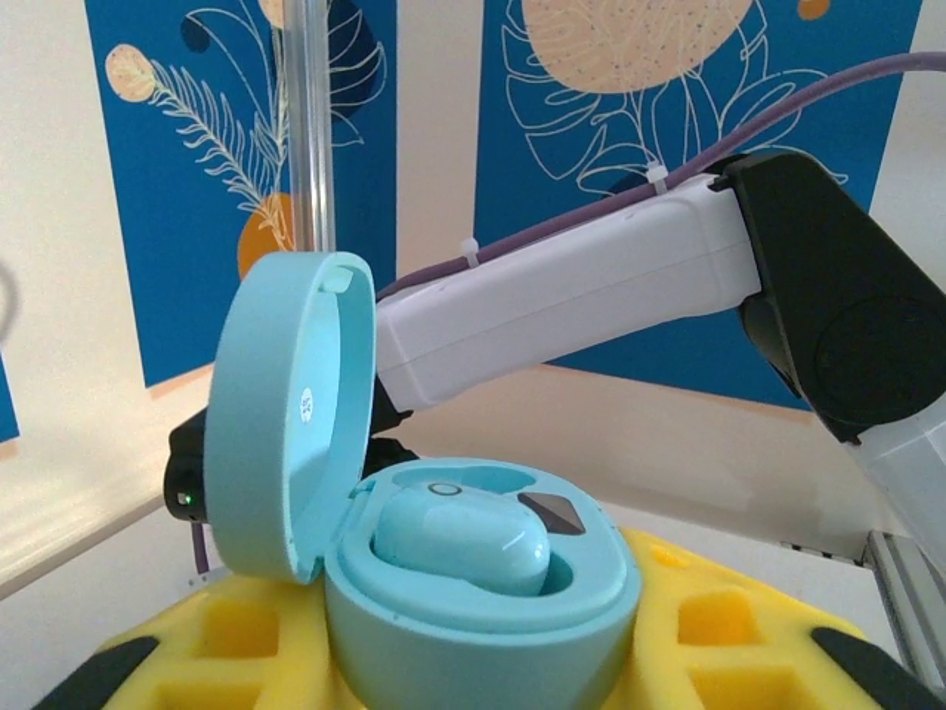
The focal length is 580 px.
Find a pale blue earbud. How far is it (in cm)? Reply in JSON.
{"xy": [478, 536], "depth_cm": 6.6}
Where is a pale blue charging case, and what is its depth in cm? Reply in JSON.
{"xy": [422, 642], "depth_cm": 5.6}
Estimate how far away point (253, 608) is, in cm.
6.8
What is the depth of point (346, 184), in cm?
78.3
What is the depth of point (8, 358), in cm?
48.8
